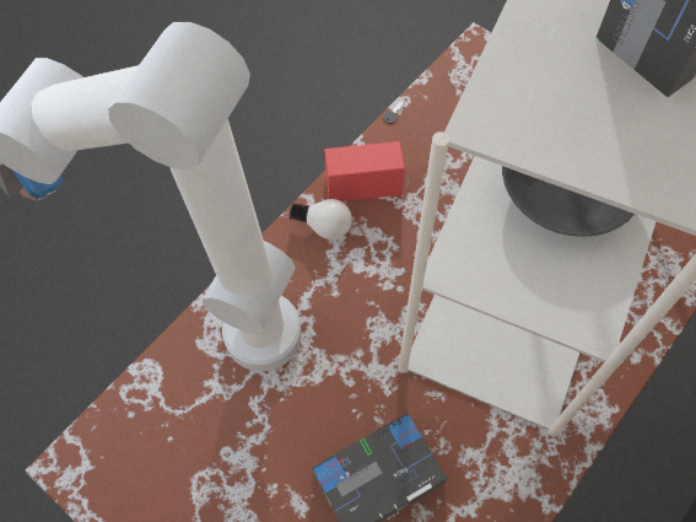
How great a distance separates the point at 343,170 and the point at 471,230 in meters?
0.316

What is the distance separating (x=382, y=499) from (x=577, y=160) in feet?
1.776

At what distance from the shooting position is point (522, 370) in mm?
1070

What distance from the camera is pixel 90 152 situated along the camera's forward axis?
1969 mm

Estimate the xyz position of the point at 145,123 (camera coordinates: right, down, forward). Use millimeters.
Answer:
(-154, -105, 607)

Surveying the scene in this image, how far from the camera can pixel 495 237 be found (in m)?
0.860

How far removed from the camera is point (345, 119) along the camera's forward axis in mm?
2007

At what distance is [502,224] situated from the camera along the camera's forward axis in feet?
2.844

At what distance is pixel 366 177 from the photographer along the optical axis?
1.140 meters

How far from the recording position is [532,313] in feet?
2.692

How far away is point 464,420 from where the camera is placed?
41.24 inches

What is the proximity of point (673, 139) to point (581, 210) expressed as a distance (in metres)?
0.275

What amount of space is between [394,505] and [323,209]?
40.7 cm

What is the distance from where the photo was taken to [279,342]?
1060 mm

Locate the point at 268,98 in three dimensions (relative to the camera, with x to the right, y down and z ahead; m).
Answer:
(-0.204, -0.415, 2.038)

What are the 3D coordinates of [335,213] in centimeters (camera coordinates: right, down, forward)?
(-1.7, -6.7, 112.0)

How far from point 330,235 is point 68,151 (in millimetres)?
464
